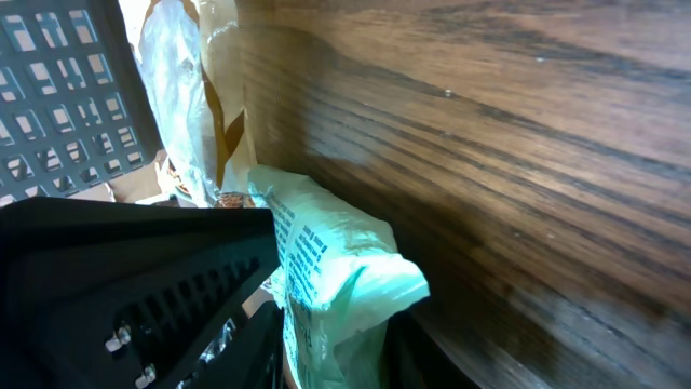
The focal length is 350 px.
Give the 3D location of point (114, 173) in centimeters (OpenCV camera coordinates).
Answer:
(-25.0, -2.2, 38.2)

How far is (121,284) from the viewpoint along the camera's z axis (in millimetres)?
87

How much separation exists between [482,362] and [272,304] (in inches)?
2.21

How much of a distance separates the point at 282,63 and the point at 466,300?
0.327 ft

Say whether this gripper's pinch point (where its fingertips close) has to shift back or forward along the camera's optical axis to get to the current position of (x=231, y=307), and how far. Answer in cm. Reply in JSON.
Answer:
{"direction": "forward", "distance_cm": 2.8}

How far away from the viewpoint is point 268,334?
0.078 metres

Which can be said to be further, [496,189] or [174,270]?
[174,270]

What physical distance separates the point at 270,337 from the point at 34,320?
4.9 centimetres

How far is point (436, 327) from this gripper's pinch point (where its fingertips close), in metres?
0.029

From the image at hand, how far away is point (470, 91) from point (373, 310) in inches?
2.04

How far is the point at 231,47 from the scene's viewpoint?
0.465 feet

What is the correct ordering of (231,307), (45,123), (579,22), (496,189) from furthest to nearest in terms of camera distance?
(45,123) > (231,307) > (496,189) > (579,22)

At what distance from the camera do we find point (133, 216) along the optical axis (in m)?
0.106

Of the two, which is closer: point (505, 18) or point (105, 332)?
point (505, 18)

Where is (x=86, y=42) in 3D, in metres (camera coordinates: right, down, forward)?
(-0.236, -0.139, 0.320)

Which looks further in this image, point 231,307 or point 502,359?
point 231,307

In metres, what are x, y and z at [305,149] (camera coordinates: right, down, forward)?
(-0.014, -0.017, 0.135)

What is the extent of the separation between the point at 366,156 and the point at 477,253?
4.1cm

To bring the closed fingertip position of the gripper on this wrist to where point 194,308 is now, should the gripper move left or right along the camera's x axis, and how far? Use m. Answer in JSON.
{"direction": "left", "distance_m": 0.047}

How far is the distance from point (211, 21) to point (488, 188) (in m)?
0.119

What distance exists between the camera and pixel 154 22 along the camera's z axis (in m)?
0.150

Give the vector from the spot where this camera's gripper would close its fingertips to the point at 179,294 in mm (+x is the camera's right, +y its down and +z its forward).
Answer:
(-49, -4, 10)

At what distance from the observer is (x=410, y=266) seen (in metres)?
0.081

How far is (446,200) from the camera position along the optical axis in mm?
81

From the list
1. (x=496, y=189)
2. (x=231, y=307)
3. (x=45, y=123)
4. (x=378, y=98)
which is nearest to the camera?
(x=496, y=189)

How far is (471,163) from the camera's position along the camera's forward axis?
0.072 m

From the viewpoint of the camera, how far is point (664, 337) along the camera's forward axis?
5.3 centimetres
